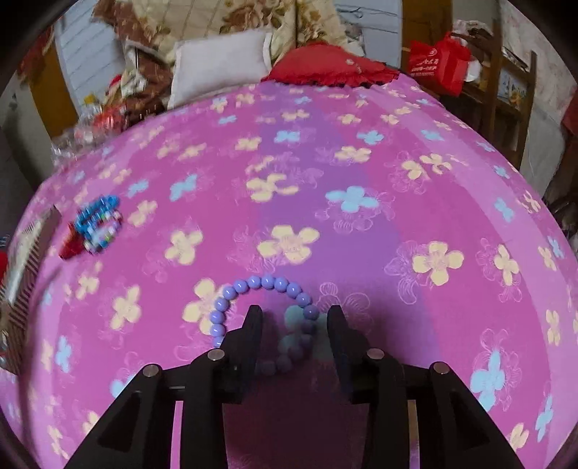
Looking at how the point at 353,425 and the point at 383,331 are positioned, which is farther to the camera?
the point at 383,331

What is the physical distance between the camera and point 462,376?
0.096 meters

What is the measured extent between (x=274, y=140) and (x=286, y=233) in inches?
6.56

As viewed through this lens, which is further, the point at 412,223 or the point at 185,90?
the point at 185,90

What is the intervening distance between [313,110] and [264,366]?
1.270 ft

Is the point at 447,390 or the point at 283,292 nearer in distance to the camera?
the point at 447,390

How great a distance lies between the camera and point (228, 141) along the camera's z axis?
284 millimetres

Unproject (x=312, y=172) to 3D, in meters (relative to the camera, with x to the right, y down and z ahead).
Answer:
(0.022, -0.086, 0.218)

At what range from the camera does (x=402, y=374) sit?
62 mm

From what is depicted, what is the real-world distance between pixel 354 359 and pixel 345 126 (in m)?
0.315

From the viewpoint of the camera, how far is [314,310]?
135 millimetres

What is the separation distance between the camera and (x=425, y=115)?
0.322m

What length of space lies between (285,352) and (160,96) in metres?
0.974

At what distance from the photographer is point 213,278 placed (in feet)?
0.515

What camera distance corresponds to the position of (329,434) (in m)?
0.092

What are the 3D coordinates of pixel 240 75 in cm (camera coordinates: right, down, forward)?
(-18.0, -64.7, 58.9)

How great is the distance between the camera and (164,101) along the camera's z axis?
0.619 m

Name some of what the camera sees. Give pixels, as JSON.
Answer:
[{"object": "purple bead bracelet", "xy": [253, 284]}]
